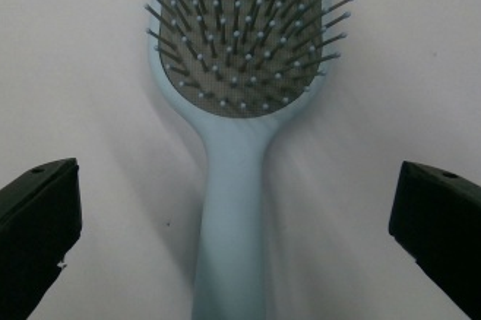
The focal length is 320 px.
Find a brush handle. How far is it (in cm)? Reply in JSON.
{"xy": [230, 294], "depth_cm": 9.0}
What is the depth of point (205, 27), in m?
0.102
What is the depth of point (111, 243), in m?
0.131
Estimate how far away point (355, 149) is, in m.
0.131
